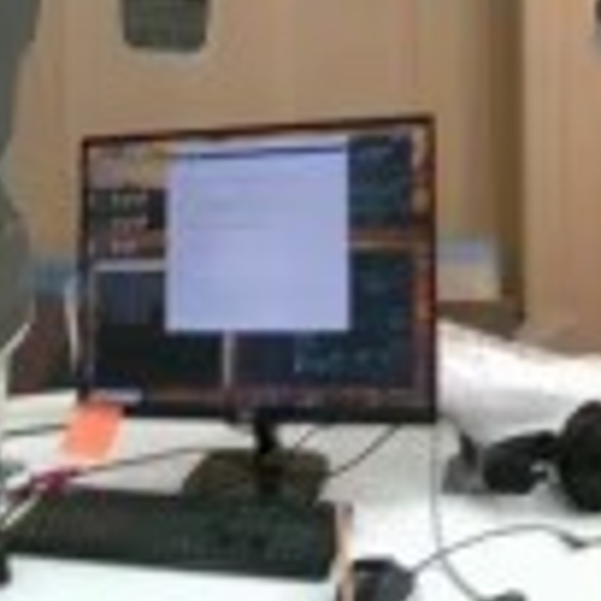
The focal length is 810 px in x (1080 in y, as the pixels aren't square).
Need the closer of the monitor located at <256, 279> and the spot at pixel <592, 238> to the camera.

monitor located at <256, 279>

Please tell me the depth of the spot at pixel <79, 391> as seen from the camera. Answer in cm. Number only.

123.0

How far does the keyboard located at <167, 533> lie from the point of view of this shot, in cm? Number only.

102.2

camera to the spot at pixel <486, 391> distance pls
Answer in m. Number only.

1.162

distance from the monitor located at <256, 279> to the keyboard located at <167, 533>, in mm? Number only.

295

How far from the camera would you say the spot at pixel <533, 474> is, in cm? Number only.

110.3

